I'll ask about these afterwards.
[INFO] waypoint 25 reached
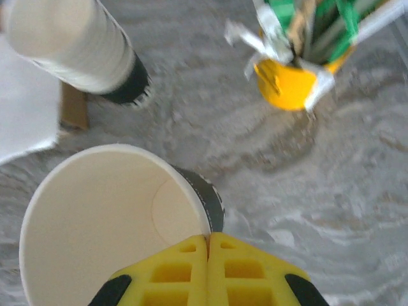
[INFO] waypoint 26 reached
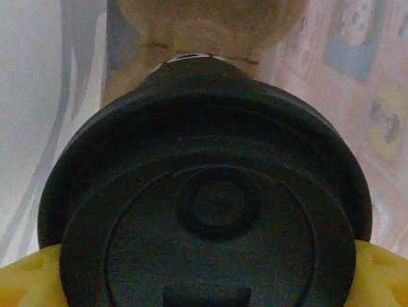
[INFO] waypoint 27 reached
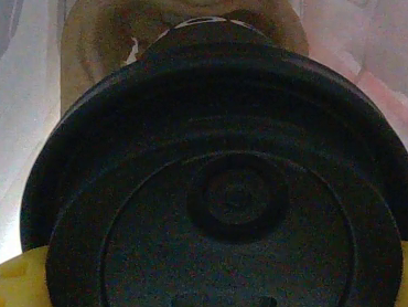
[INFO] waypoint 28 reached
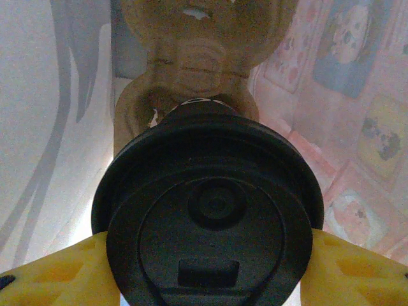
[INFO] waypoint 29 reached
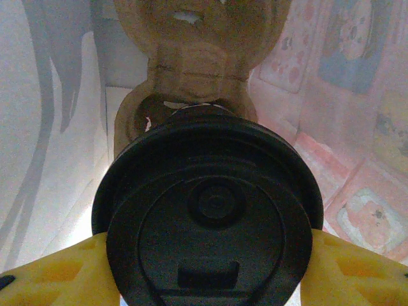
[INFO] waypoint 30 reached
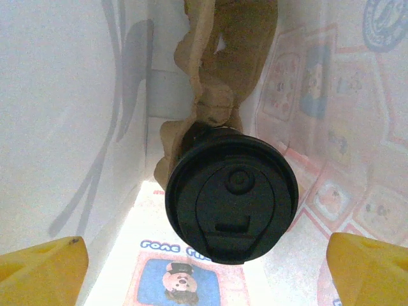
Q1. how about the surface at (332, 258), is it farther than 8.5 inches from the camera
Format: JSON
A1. {"estimate": false}

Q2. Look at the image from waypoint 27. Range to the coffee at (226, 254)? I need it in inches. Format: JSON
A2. {"estimate_in": 3.2}

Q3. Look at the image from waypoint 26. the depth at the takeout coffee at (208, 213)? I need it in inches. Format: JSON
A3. {"estimate_in": 3.1}

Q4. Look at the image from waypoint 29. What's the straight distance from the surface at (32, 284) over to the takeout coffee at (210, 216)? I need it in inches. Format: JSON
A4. {"estimate_in": 1.9}

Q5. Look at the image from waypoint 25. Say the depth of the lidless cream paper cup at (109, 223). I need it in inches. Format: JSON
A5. {"estimate_in": 5.8}

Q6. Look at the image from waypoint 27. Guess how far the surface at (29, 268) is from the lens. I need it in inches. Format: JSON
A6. {"estimate_in": 3.4}

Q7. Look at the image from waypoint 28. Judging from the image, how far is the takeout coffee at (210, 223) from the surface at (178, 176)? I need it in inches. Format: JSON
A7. {"estimate_in": 0.9}

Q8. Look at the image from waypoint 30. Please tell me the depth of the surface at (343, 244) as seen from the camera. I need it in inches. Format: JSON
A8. {"estimate_in": 3.3}

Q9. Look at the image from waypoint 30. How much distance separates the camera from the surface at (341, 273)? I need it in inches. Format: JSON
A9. {"estimate_in": 3.4}

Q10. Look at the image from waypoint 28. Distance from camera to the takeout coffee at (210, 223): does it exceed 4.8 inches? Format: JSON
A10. {"estimate": false}

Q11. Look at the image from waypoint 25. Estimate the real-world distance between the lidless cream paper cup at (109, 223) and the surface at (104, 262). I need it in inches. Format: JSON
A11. {"estimate_in": 0.9}

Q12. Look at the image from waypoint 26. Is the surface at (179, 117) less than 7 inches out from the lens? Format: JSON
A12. {"estimate": true}

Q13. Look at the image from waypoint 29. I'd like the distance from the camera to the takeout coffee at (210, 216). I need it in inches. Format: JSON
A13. {"estimate_in": 3.0}

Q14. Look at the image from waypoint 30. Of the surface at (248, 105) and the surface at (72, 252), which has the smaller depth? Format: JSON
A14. {"estimate": "surface at (72, 252)"}

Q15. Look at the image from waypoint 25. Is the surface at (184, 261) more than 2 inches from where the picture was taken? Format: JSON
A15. {"estimate": true}

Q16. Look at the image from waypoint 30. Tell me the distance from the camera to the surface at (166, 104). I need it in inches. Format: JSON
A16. {"estimate_in": 10.4}

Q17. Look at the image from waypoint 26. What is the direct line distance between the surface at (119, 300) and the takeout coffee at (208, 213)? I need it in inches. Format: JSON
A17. {"estimate_in": 1.2}

